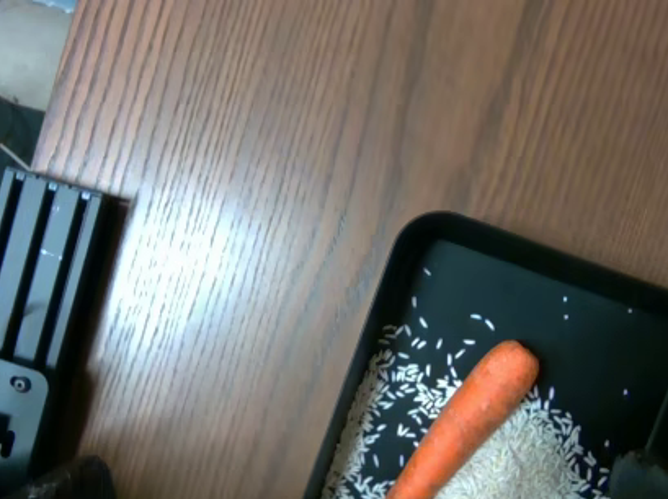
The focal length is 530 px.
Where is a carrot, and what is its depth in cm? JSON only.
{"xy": [480, 406], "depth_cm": 28.0}
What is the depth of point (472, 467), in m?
0.30
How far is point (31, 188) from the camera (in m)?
0.30
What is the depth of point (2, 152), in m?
1.11
